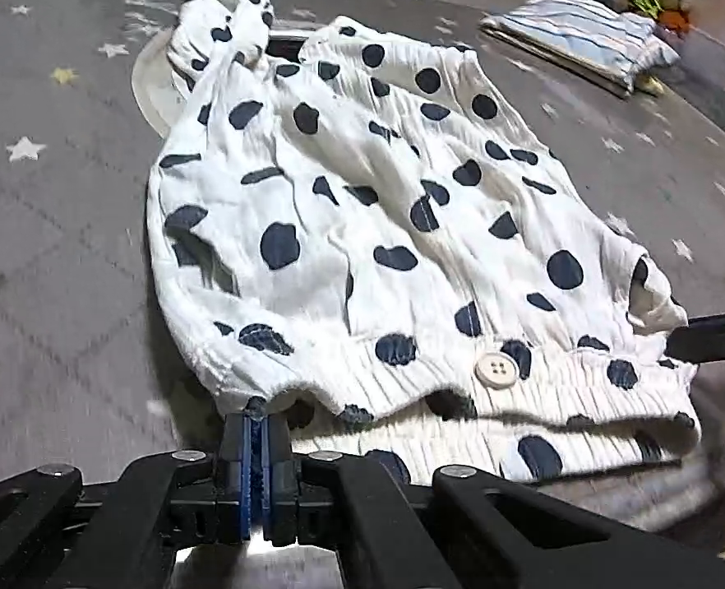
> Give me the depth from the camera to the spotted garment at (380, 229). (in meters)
0.296 m.
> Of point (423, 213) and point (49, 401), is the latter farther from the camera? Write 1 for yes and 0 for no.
0
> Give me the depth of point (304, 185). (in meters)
0.297 m.
